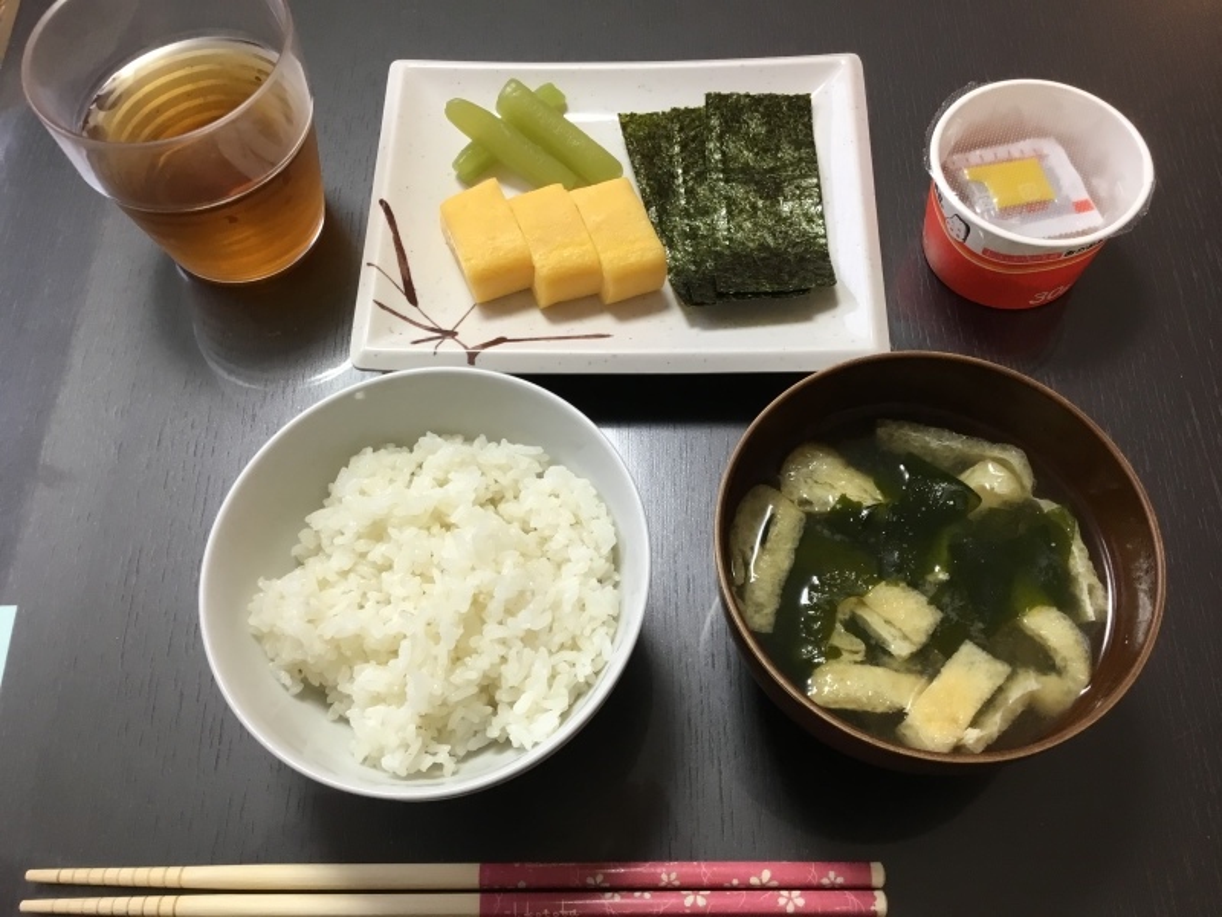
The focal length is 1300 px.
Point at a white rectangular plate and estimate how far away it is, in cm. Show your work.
Position in the image: (622, 321)
Endpoints: (365, 239), (874, 230)
Size in the image = √((874 - 365)² + (239 - 230)²) = 509 px
Physical size ≈ 16.3 cm
Depth = focal length × physical size / size in the image = 1300 × 16.3 / 509 = 41.6 cm
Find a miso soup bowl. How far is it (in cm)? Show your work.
Position in the image: (1059, 477)
Endpoints: (756, 419), (1160, 612)
Size in the image = √((1160 - 756)² + (612 - 419)²) = 448 px
Physical size ≈ 11.6 cm
Depth = focal length × physical size / size in the image = 1300 × 11.6 / 448 = 33.7 cm
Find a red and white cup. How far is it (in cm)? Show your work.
Position in the image: (1001, 248)
Endpoints: (952, 288), (1102, 101)
Size in the image = √((1102 - 952)² + (288 - 101)²) = 240 px
Physical size ≈ 7.4 cm
Depth = focal length × physical size / size in the image = 1300 × 7.4 / 240 = 40.1 cm
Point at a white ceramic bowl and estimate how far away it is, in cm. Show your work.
Position in the image: (304, 491)
Endpoints: (231, 702), (561, 399)
Size in the image = √((561 - 231)² + (702 - 399)²) = 448 px
Physical size ≈ 11.7 cm
Depth = focal length × physical size / size in the image = 1300 × 11.7 / 448 = 34.0 cm
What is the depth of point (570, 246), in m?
0.41
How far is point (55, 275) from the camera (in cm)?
43.6
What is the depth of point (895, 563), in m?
0.34
